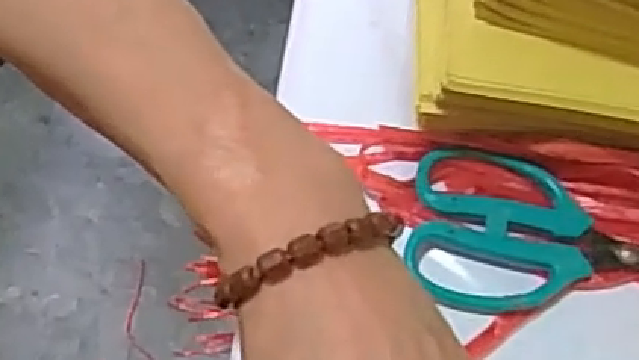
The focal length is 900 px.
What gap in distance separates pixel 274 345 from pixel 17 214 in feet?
4.26

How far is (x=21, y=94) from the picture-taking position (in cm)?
152.0

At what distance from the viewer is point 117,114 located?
27.8cm

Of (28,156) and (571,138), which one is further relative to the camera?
(28,156)

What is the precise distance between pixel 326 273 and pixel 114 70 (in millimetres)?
92

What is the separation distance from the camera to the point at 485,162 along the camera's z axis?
47.1cm

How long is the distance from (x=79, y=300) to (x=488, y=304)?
1.04m

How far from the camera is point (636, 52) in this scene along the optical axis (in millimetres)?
429

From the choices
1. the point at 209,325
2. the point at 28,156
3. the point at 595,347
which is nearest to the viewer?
the point at 595,347

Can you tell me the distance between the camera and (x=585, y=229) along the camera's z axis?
45.8 centimetres

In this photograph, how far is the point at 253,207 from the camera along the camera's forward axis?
0.875ft

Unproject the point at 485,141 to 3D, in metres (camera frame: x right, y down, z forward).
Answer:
(0.082, -0.020, 0.464)

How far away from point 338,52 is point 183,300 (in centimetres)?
90.0

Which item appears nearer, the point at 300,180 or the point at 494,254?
the point at 300,180

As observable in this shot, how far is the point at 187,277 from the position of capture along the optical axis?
4.555ft

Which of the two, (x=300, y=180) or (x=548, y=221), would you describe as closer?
(x=300, y=180)

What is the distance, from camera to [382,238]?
0.898 feet

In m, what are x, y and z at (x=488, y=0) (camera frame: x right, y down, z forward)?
(0.077, -0.083, 0.426)

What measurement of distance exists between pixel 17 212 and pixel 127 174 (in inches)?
7.63

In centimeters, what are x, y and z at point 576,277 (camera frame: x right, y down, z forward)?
(11.8, 4.5, 44.2)

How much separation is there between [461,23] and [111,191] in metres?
1.11

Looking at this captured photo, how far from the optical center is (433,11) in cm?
47.1

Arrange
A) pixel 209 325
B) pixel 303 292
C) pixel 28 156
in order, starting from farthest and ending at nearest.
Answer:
pixel 28 156, pixel 209 325, pixel 303 292
